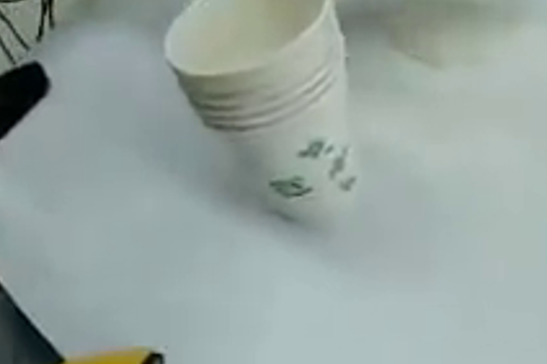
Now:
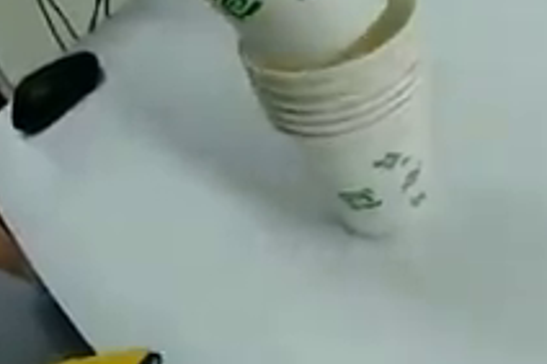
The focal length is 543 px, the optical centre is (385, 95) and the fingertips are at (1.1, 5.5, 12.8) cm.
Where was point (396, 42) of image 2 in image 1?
[312, 32]
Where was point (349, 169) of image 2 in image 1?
[277, 159]
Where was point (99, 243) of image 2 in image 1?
[57, 250]
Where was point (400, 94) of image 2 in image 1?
[321, 82]
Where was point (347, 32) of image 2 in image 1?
[267, 25]
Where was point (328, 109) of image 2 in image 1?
[254, 102]
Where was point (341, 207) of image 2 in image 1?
[275, 197]
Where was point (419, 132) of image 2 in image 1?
[342, 119]
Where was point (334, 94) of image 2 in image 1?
[258, 87]
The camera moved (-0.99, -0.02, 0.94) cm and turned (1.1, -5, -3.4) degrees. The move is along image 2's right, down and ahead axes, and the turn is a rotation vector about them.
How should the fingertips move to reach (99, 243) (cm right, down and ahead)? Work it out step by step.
Match in image 1: (57, 250)
Lens distortion: too large to triangulate
Depth: about 29.2 cm
Right of the camera: about -17.6 cm
Down from the camera: about 9.1 cm
From the fingertips = (right, down, depth) - fingertips = (-17.6, 9.1, 29.2) - (1.1, 5.5, 12.8) = (-18.7, 3.6, 16.4) cm
Between the fingers? no
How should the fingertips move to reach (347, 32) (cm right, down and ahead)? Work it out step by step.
Match in image 1: (267, 25)
Lens distortion: too large to triangulate
Depth: about 20.1 cm
Right of the camera = (x - centre x) * depth / focal length = (347 - 385) * 20.1 / 543 = -1.4 cm
Down from the camera = (y - centre y) * depth / focal length = (32 - 95) * 20.1 / 543 = -2.3 cm
From the fingertips = (right, down, depth) - fingertips = (-1.4, -2.3, 20.1) - (1.1, 5.5, 12.8) = (-2.5, -7.8, 7.3) cm
Between the fingers? no
